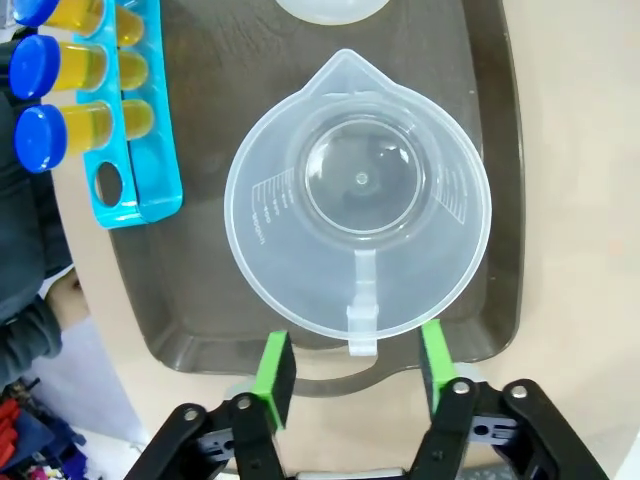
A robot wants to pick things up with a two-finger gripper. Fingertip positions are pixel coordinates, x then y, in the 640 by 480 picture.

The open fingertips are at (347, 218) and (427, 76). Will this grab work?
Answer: Yes

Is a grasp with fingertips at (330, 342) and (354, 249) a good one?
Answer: Yes

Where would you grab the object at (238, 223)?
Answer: [[333, 212], [492, 142]]

